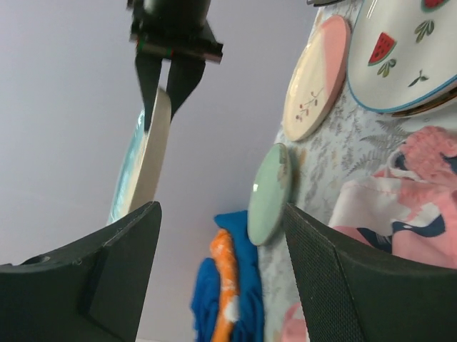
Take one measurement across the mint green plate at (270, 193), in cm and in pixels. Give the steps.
Real size ≈ 19.2 cm
Opposite edges: (257, 246), (283, 144)
Size in pixels = √((283 - 257)² + (246 - 144)²) = 105 px
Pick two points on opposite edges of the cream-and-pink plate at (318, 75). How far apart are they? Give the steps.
Real size ≈ 19.9 cm
Opposite edges: (294, 141), (342, 17)
Size in pixels = √((342 - 294)² + (141 - 17)²) = 133 px
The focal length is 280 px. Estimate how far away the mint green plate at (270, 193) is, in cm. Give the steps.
Distance from the camera = focal length × real size / size in pixels = 280 × 19.2 / 105 = 51.2 cm
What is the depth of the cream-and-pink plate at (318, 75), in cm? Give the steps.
Distance from the camera = focal length × real size / size in pixels = 280 × 19.9 / 133 = 41.9 cm
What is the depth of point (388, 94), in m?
0.252
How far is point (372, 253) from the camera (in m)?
0.079
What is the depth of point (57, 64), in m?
0.592
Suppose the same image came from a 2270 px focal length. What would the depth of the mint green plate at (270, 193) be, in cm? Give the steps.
Distance from the camera = focal length × real size / size in pixels = 2270 × 19.2 / 105 = 415.1 cm
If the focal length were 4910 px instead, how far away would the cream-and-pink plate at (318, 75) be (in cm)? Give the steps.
Distance from the camera = focal length × real size / size in pixels = 4910 × 19.9 / 133 = 734.7 cm
